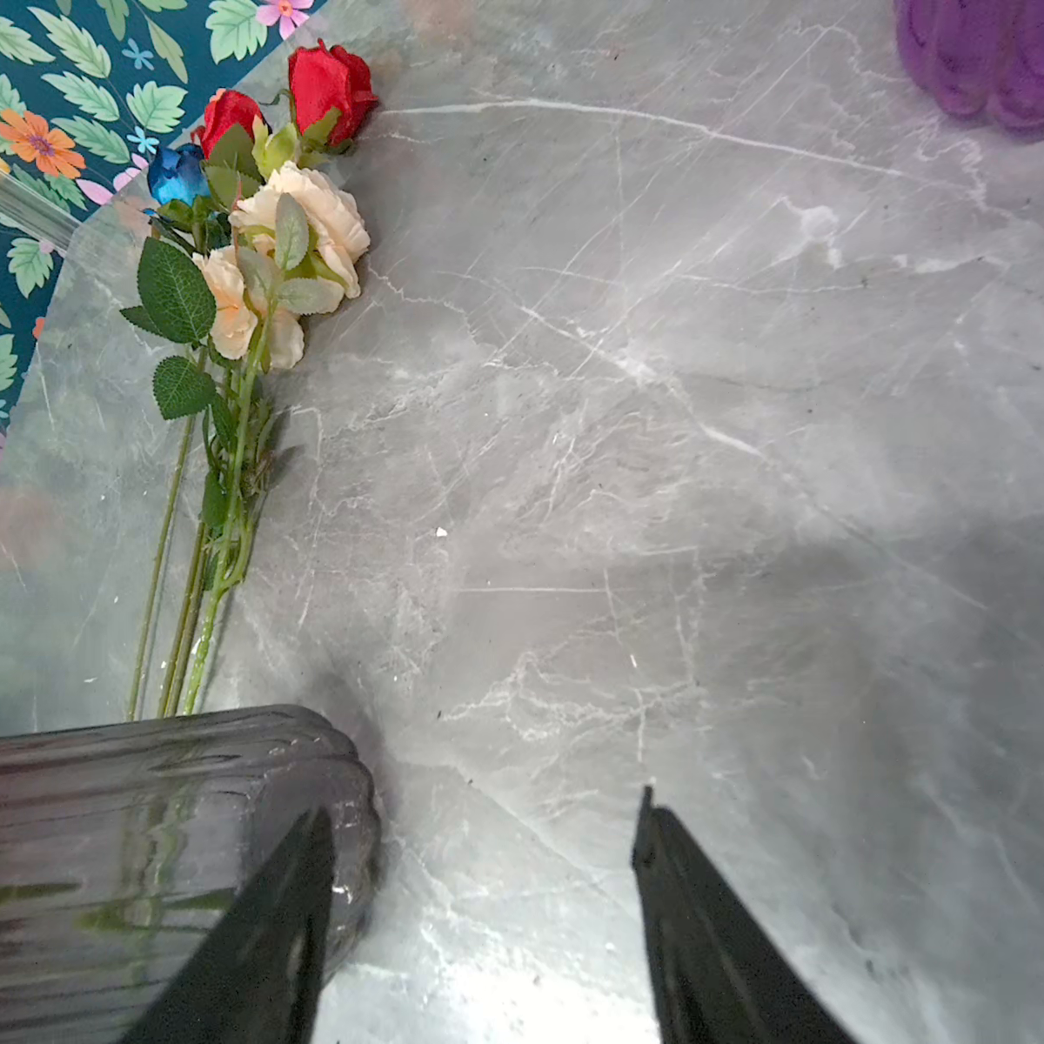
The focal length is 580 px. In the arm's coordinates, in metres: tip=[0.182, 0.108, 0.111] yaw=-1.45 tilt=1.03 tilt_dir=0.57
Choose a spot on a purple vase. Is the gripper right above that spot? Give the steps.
Purple vase: pixel (1041, 63)
Where the gripper would land: (681, 810)
Gap right in the picture ≈ 0.131 m
Gap up in the picture ≈ 0.173 m
Picture right, in the arm's axes = (cos(yaw), sin(yaw)) = (cos(-1.45), sin(-1.45)) = (0.121, -0.993)
Picture up, in the arm's axes = (-sin(yaw), cos(yaw)) = (0.993, 0.121)
Move = gap right * picture right + gap up * picture up = 0.131 * (0.121, -0.993) + 0.173 * (0.993, 0.121) = (0.188, -0.109) m
New position = tip + move = (0.182, 0.108) + (0.188, -0.109) = (0.370, -0.001) m
Distance to move = sqrt(0.188^2 + (-0.109)^2) = 0.217 m
Lined up (within 0.02 m)? 0.217 >= 0.02, so no
